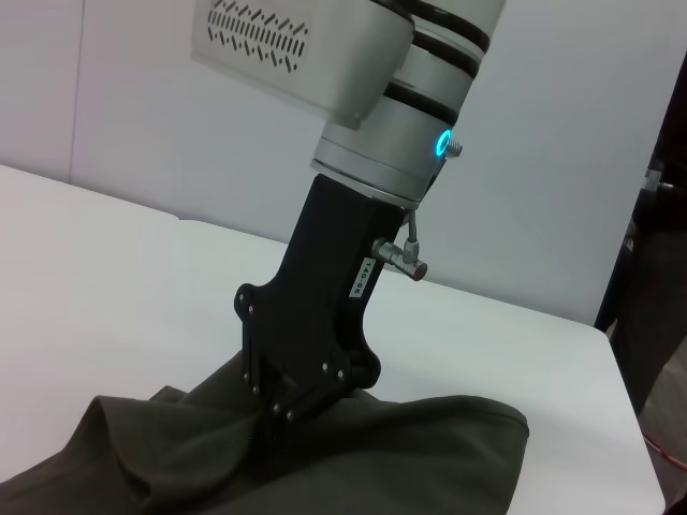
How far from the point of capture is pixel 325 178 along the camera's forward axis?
0.330 meters

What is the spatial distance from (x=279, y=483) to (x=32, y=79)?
746mm

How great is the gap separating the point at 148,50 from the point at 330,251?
614mm

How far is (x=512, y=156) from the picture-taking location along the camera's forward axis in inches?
30.29

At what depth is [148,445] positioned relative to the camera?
36.0cm

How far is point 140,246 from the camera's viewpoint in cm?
74.2

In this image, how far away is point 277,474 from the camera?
378 millimetres

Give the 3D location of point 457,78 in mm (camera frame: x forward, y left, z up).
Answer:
(306, -57, 85)

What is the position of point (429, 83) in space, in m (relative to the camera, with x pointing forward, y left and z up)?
(0.302, -0.043, 0.082)

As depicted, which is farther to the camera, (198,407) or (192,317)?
(192,317)

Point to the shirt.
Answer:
(429, 452)

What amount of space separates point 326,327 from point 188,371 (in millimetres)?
195

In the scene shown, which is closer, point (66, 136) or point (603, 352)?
point (603, 352)

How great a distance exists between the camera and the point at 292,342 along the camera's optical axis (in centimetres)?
35.2

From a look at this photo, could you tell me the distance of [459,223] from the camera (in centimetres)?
80.5

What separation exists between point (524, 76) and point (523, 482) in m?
0.474

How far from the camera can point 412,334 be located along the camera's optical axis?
65.2 centimetres

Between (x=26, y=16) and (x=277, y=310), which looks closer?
(x=277, y=310)
